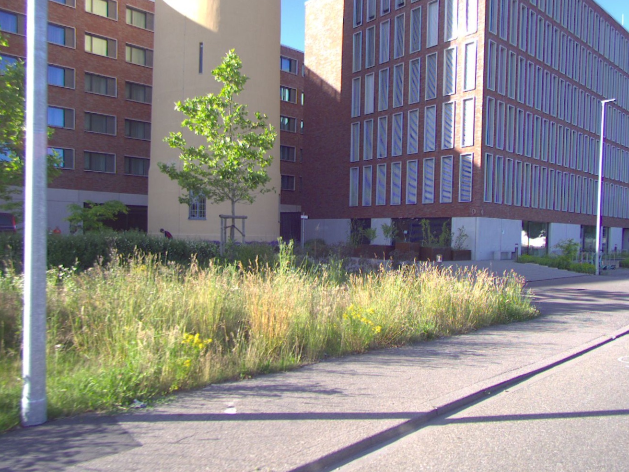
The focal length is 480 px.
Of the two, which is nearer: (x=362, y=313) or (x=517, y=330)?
(x=362, y=313)

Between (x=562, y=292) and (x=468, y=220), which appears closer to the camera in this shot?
(x=562, y=292)

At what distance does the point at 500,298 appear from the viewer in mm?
9812

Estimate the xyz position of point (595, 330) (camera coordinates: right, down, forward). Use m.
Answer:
(5.16, 1.68, 9.15)

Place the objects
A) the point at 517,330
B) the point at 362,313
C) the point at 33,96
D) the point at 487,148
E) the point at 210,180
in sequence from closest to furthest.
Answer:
the point at 33,96, the point at 362,313, the point at 517,330, the point at 210,180, the point at 487,148

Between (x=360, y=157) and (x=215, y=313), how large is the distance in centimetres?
3220

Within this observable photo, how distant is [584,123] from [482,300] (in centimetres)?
3770

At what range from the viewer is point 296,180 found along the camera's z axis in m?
51.4

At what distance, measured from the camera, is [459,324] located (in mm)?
8472

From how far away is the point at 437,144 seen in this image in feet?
106

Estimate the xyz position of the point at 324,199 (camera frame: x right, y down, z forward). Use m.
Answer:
(0.75, -2.93, 40.10)

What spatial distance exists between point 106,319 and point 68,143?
35.3 m

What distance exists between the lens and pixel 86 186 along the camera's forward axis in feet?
120

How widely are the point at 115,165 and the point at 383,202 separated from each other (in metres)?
21.8

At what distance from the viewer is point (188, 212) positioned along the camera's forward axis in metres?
28.2

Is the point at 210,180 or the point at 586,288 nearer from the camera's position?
the point at 210,180

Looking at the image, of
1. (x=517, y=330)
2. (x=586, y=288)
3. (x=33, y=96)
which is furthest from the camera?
(x=586, y=288)

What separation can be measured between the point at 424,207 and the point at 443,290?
25.0 metres

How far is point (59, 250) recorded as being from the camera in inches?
466

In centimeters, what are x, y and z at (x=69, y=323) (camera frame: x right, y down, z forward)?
(-326, 112, 609)

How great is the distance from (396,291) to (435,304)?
31.2 inches

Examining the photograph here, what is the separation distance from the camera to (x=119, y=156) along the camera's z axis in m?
38.4

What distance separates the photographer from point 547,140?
36.4 metres
